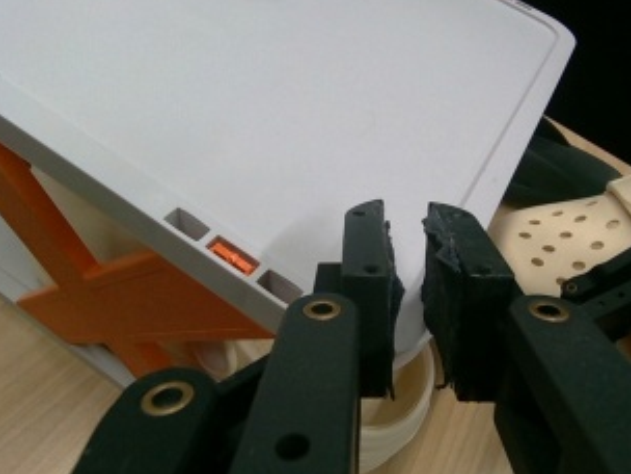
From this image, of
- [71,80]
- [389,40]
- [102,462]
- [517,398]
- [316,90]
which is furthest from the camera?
[389,40]

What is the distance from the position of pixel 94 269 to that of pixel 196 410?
0.387 feet

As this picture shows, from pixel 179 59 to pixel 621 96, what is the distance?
695 millimetres

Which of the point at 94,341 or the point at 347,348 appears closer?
the point at 347,348

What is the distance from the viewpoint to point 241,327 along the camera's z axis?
11.7 centimetres

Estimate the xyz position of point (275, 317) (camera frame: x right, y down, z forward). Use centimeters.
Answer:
(-0.9, 1.8, 10.3)

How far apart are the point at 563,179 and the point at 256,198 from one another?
0.34 meters

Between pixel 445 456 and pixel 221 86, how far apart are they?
0.757ft

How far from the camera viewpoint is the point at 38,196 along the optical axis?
147 mm

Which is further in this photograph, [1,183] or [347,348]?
[1,183]

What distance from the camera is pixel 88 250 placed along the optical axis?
15.9cm

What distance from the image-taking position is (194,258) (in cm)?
10.7

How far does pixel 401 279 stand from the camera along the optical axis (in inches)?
3.97

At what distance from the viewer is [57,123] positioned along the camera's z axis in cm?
11.9

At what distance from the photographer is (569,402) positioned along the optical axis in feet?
0.17

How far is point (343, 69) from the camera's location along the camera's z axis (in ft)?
0.56

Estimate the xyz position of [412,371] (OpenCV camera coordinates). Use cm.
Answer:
(4.8, 6.6, 22.0)

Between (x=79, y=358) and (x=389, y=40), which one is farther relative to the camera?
(x=79, y=358)

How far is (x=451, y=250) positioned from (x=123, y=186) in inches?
3.05

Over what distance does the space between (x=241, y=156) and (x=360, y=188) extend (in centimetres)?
3.5

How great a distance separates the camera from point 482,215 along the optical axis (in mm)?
128

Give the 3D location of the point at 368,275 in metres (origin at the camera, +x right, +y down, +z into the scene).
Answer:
(0.009, 0.006, 0.075)

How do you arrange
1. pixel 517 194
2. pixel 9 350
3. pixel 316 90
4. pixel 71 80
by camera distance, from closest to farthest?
1. pixel 71 80
2. pixel 316 90
3. pixel 9 350
4. pixel 517 194
